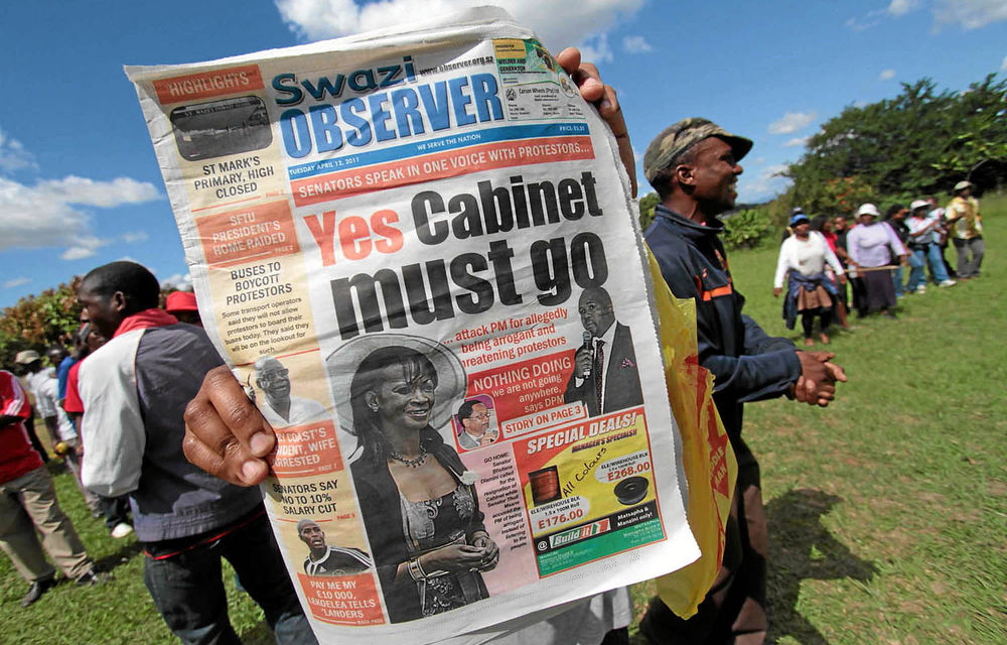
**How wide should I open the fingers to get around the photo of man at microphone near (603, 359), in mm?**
Approximately 44 millimetres.

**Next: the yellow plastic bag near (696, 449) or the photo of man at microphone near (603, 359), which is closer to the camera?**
The nearer one is the photo of man at microphone.

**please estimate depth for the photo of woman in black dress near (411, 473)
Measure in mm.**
410 millimetres or so.

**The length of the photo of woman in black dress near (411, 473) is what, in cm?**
around 19.2 centimetres

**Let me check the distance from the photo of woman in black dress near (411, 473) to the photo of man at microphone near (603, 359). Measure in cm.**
Just about 15.6 centimetres.

